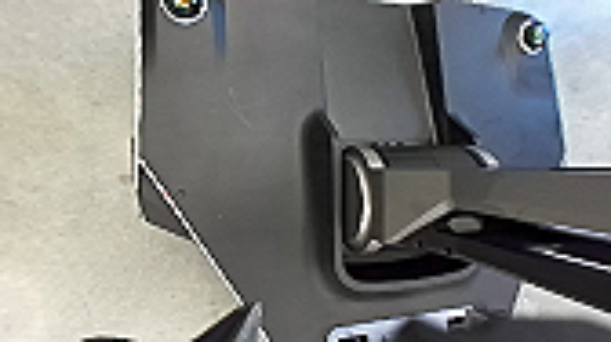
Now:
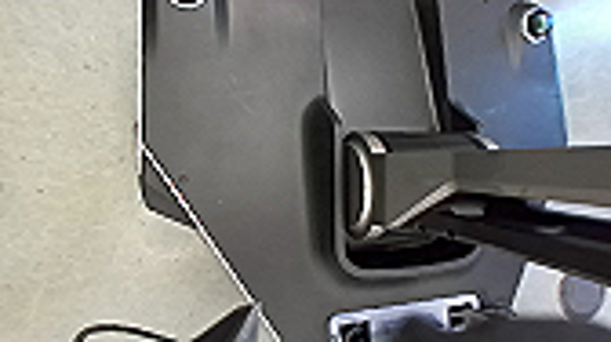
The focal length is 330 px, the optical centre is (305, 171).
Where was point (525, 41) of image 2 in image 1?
[521, 52]
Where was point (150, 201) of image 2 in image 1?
[151, 216]
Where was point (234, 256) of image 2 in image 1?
[230, 268]
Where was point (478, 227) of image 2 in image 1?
[475, 245]
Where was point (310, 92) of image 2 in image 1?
[308, 106]
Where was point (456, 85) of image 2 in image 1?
[453, 97]
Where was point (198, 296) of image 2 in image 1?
[196, 306]
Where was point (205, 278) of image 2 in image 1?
[203, 290]
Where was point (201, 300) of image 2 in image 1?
[199, 308]
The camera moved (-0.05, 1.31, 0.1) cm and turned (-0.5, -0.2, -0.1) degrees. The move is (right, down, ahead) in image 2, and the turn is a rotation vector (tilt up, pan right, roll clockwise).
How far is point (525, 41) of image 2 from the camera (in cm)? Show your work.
In image 1: (521, 52)
Lens distortion: small
With the camera's turn undone = (521, 52) rotated by (0.5, 0.2, 0.1) degrees = (524, 49)
Shift in y = 49 - 41 = 8 px, too small to triangulate
Depth ~ 54.1 cm
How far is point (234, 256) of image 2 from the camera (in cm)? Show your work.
In image 1: (230, 268)
Lens distortion: small
With the camera's turn undone = (230, 268) rotated by (0.5, 0.2, 0.1) degrees = (231, 265)
Shift in y = 265 - 256 = 9 px, too small to triangulate
Depth ~ 38.1 cm
